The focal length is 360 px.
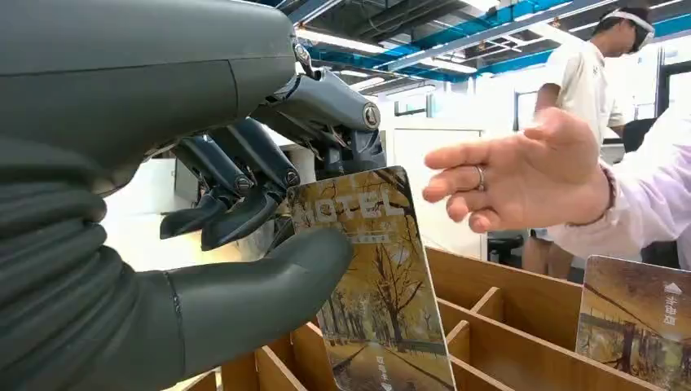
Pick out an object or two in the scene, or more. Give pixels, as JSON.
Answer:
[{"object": "card", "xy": [376, 285]}, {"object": "exposed industrial ceiling", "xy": [424, 41]}]

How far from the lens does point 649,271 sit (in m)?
0.13

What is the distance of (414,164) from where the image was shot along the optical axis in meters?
0.51

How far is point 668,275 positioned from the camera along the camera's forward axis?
124mm
